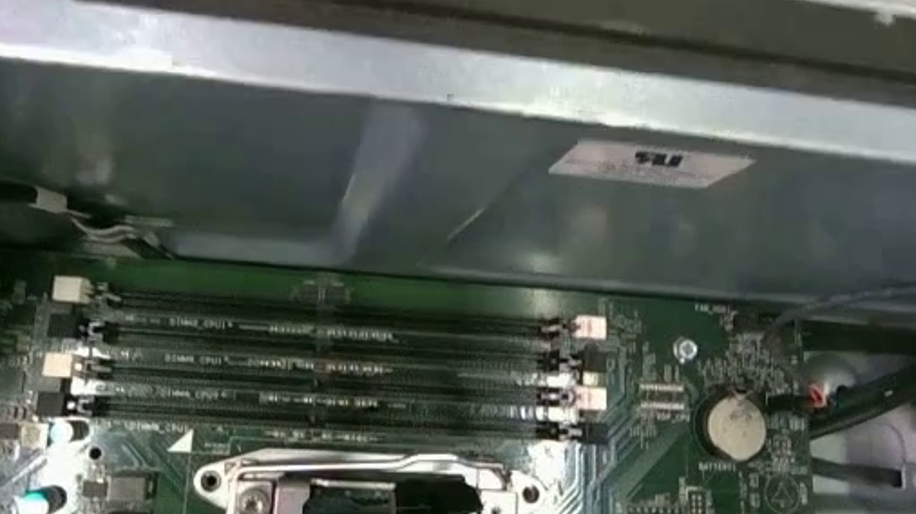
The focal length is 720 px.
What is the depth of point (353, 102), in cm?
7.6
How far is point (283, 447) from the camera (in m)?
0.207
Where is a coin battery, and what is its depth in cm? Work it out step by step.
Position in the image: (732, 424)
Edge pixels: (733, 393), (733, 460)
Size in the image = 460 - 393 = 67 px
Actual size ≈ 2.0 cm
Distance = focal length * actual size / size in the image = 720 * 2.0 / 67 = 21.5 cm
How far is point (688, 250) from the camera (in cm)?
17.9
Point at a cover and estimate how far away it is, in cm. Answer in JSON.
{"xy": [353, 482], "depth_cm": 20.5}
